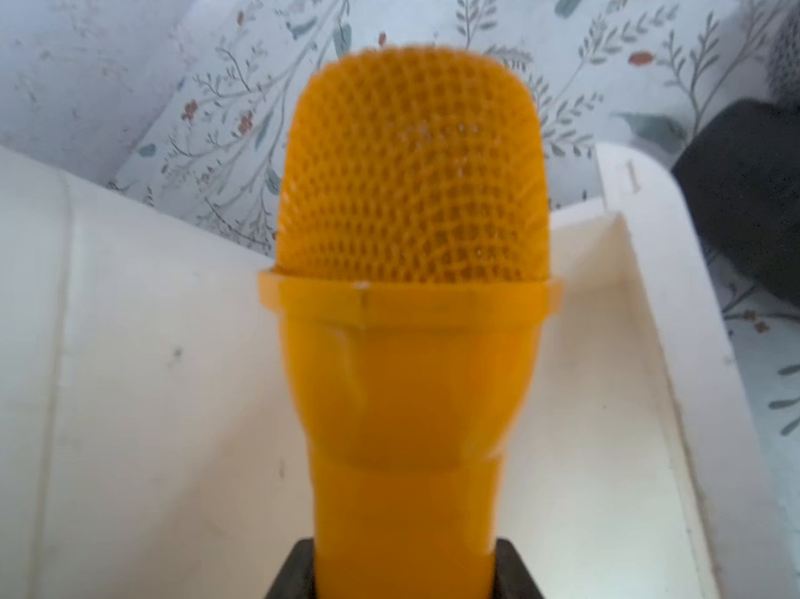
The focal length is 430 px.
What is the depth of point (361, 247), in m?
0.063
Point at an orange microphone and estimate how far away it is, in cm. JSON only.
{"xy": [410, 291], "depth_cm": 5.6}
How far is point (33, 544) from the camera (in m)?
0.080
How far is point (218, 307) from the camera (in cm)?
12.3
